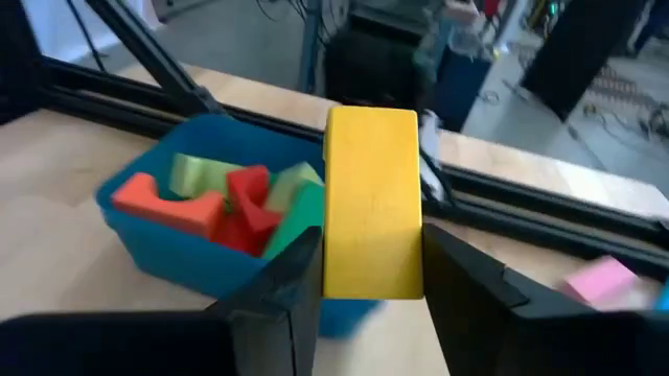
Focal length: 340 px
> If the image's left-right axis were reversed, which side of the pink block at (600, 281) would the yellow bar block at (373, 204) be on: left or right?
Right.
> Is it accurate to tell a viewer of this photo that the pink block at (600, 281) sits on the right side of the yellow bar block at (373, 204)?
Yes.
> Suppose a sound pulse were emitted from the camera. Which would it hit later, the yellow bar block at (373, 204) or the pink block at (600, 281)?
The pink block.
